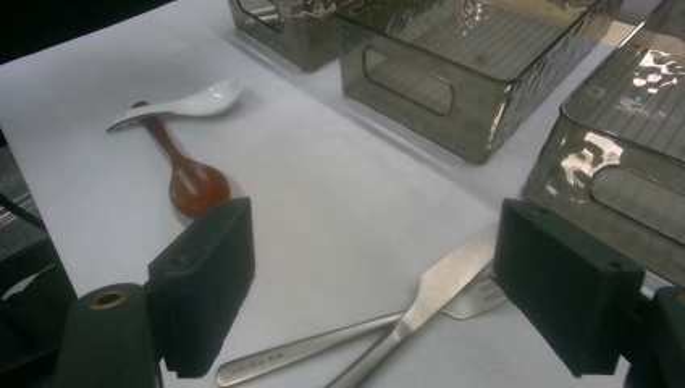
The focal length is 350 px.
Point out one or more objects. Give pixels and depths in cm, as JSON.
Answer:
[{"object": "knife", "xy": [420, 304], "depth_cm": 20.1}, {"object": "fork", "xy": [323, 343], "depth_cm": 19.7}]

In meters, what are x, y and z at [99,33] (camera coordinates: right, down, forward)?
(-0.307, -0.204, 0.441)

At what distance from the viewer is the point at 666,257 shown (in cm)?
19.7

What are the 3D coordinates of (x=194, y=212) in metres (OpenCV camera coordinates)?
(-0.101, 0.013, 0.241)

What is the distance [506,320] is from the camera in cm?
20.0

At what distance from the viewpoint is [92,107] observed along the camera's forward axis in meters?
0.35

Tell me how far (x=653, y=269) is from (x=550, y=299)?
18.9 centimetres

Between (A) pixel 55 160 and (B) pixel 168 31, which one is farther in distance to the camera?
(B) pixel 168 31

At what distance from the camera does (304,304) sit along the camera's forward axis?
0.21m

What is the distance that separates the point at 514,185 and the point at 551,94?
0.390 feet

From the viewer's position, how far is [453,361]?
189 mm

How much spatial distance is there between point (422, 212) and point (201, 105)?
9.02 inches

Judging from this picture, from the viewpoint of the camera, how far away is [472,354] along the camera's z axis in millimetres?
191

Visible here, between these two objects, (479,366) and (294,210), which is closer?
(479,366)

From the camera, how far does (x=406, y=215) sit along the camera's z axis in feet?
0.82

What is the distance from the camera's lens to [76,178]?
0.956ft

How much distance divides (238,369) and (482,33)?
394 millimetres

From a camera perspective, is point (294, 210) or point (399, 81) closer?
point (294, 210)
